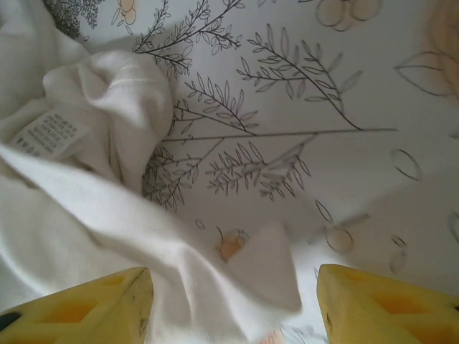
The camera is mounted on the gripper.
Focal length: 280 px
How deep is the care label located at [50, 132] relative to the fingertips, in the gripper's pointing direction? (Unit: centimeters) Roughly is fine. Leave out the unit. 5
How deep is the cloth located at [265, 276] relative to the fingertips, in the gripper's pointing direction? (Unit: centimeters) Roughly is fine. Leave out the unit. 1
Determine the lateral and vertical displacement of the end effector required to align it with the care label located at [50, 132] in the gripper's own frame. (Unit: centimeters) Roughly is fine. left: 8, up: 3
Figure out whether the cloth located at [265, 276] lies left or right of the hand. right
